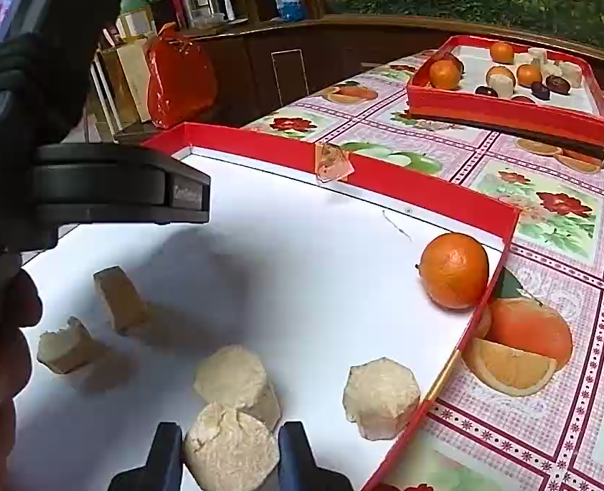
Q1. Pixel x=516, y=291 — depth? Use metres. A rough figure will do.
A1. approx. 0.21 metres

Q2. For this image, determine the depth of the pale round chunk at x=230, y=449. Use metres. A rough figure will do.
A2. approx. 0.11 metres

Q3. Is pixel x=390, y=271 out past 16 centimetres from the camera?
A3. yes

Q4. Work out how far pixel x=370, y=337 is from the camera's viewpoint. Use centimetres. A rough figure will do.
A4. approx. 19 centimetres

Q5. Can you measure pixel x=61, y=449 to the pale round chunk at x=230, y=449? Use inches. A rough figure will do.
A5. approx. 4 inches

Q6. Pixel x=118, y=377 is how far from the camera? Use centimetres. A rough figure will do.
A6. approx. 17 centimetres

